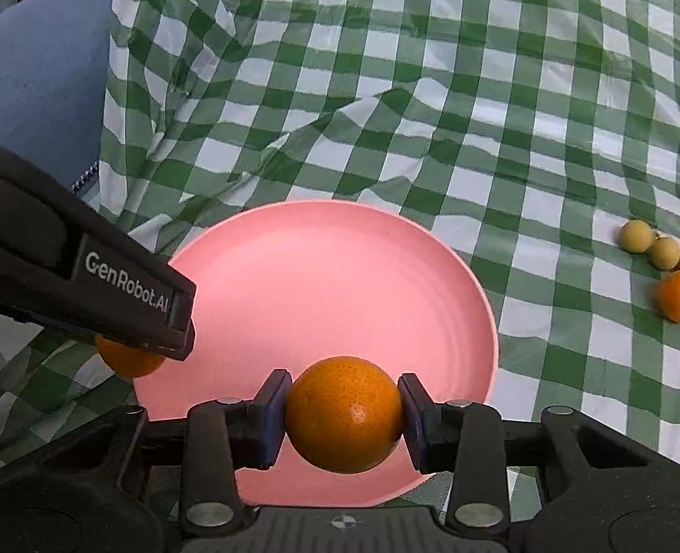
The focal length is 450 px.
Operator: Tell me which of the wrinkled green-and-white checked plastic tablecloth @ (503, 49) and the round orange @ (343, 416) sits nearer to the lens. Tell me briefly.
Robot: Looks like the round orange.
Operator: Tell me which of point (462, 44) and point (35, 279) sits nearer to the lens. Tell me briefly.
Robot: Looks like point (35, 279).
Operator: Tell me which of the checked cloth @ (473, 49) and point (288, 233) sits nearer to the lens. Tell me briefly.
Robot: Looks like point (288, 233).
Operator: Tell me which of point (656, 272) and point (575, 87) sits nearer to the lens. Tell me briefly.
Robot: Looks like point (656, 272).
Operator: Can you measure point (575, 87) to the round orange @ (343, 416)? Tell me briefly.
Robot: Around 42 cm.
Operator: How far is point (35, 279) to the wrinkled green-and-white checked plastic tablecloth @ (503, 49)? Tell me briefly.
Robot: About 47 cm, straight-line.
